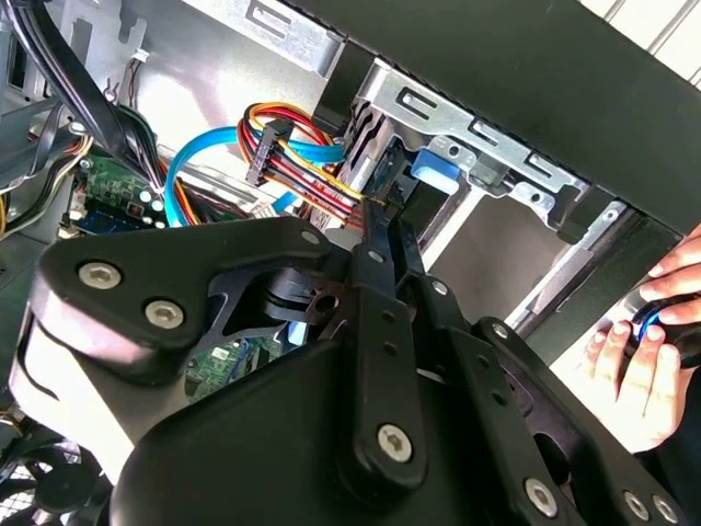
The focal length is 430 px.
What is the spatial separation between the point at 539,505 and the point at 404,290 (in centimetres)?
7.0

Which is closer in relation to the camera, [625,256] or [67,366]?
[67,366]

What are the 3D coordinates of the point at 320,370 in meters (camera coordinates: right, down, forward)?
(-0.005, 0.020, 0.080)

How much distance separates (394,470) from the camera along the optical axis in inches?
2.37

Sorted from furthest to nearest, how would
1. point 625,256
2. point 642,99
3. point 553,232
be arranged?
point 553,232, point 625,256, point 642,99

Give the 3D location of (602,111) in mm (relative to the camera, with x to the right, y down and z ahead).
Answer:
(74, -44, 126)

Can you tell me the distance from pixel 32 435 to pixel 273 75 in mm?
343

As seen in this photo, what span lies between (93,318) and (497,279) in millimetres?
199

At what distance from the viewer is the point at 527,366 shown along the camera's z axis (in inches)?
4.17

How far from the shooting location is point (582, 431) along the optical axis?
3.61 inches

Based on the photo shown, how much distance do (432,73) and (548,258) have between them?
10.3cm

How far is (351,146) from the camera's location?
215mm

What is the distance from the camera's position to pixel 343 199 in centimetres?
15.8

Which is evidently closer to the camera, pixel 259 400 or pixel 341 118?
pixel 259 400

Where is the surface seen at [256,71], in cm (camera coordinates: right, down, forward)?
(-6.0, -12.3, 28.0)

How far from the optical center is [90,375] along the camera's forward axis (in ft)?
0.215

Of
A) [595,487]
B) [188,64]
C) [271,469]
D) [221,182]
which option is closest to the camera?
[271,469]

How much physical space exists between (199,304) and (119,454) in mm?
25

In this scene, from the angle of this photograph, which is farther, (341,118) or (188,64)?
(188,64)

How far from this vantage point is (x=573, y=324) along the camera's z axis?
6.54 inches

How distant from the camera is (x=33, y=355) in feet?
0.236

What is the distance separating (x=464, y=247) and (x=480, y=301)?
0.174ft

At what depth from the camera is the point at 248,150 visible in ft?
0.534
